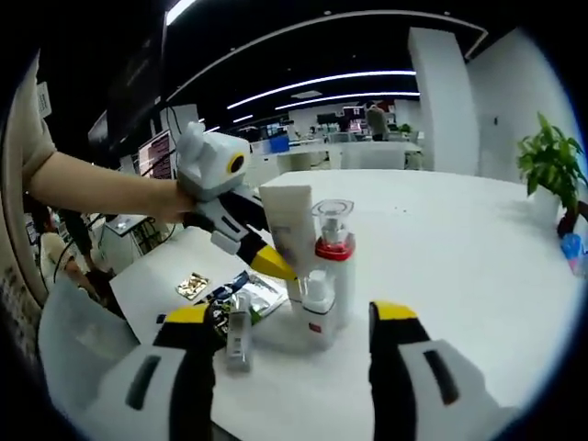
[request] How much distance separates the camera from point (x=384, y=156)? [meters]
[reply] From where the picture was taken, point (x=384, y=156) is about 1.062 m away.
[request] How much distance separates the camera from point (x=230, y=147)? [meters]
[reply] From where the picture was taken, point (x=230, y=147) is about 0.182 m away.
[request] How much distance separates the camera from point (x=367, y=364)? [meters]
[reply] From where the picture was taken, point (x=367, y=364) is about 0.163 m away.
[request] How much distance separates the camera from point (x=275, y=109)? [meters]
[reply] From where the picture was taken, point (x=275, y=109) is about 5.227 m away.
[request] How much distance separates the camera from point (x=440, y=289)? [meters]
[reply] From where the picture was taken, point (x=440, y=289) is about 0.225 m away.
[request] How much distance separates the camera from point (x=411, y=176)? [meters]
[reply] From where the picture was taken, point (x=411, y=176) is about 0.781 m away.
